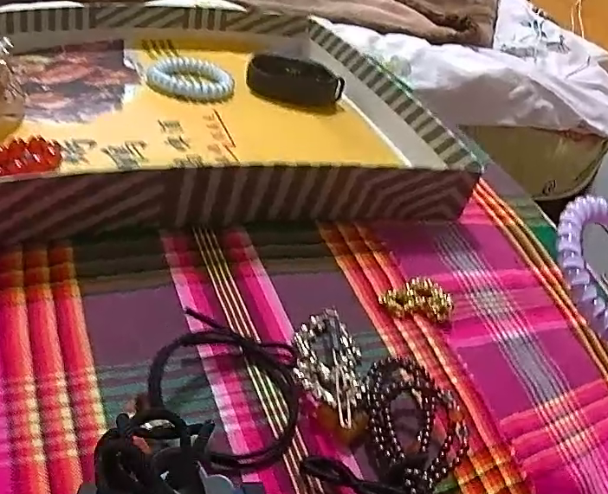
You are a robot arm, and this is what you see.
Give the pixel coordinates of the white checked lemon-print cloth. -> The camera can't see the white checked lemon-print cloth from here.
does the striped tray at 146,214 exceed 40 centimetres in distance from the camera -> no
